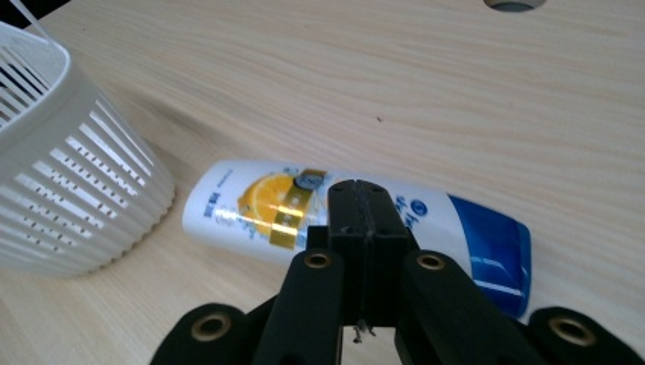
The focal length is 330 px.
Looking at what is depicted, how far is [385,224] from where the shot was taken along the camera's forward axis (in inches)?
3.16

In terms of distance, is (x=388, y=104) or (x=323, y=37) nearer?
(x=388, y=104)

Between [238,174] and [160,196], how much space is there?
0.204ft

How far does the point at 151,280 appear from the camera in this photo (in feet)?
0.640

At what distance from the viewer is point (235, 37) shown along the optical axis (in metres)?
0.332

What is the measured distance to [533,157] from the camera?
0.193 metres

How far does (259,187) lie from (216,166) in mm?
37

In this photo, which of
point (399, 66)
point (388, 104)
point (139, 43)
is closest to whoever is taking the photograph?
point (388, 104)

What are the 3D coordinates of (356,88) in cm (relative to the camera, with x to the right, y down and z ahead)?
(2.7, -7.3, 25.5)

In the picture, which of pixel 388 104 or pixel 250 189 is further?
pixel 388 104

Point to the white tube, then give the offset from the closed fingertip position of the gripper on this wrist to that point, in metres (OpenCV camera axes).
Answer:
(251, 209), offset (-0.044, 0.005, 0.052)

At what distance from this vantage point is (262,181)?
0.573 feet

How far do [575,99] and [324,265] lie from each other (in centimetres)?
22.6

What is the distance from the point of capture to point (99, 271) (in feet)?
0.675

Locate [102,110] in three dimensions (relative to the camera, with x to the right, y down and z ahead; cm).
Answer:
(-11.0, -3.7, 16.4)

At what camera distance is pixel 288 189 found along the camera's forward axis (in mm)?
167

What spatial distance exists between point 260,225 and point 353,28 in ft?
0.735

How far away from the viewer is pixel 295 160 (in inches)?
8.89
